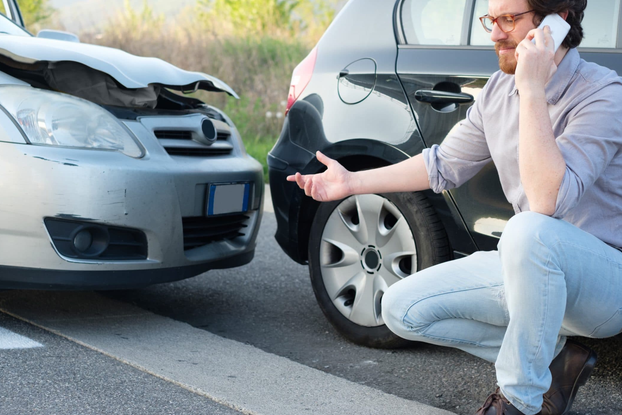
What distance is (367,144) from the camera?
117 inches

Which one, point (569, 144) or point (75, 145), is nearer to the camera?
point (569, 144)

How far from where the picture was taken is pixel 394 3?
3.09 meters

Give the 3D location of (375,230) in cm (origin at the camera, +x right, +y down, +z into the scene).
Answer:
(25, 9, 301)

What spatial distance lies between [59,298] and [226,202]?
3.24ft

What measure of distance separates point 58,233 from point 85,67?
2.53 ft

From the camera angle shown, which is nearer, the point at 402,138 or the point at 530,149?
the point at 530,149

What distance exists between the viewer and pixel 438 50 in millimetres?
2867

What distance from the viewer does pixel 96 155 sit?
2.88m

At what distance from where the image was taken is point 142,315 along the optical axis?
340 cm

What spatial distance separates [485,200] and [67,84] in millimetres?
1801

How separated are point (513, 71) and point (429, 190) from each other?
32.6 inches

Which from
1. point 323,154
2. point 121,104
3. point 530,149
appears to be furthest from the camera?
point 121,104

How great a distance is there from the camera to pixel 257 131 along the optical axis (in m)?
10.6

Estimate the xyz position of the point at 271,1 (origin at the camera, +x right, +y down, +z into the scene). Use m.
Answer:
(-1.68, -8.77, 32.64)

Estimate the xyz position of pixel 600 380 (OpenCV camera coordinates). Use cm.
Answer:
(102, 61, 271)

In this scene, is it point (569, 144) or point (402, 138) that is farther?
point (402, 138)

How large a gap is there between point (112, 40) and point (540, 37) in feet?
48.8

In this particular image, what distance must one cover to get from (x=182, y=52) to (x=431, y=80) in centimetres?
1256

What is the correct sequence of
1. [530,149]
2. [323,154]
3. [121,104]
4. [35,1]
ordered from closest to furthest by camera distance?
[530,149], [323,154], [121,104], [35,1]

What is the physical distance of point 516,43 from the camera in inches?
81.9

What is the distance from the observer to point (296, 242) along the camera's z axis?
10.8 feet

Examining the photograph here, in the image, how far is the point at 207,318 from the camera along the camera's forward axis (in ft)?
11.7
